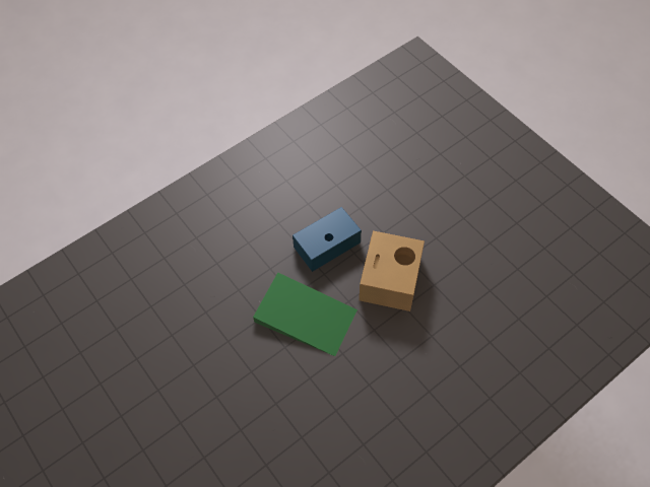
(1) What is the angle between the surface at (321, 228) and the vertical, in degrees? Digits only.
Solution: 89
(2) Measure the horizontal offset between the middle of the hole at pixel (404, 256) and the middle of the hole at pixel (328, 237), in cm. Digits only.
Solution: 8.8
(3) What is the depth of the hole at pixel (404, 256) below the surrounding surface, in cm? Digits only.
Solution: 1.8
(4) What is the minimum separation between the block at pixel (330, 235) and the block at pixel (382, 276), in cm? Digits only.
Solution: 1.5
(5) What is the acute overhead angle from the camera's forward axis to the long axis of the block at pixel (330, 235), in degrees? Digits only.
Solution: 57
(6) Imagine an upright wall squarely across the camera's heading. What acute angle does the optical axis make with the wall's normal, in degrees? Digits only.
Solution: 59
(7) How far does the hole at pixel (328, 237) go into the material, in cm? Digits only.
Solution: 0.8
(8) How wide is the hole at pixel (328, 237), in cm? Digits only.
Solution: 1.0
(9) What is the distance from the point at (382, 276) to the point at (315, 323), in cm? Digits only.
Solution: 8.9
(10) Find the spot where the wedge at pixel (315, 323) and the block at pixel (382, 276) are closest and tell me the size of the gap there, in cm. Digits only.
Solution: 1.1
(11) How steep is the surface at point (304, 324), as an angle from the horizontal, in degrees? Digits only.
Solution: 8
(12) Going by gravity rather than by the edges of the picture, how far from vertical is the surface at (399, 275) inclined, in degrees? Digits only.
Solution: 90
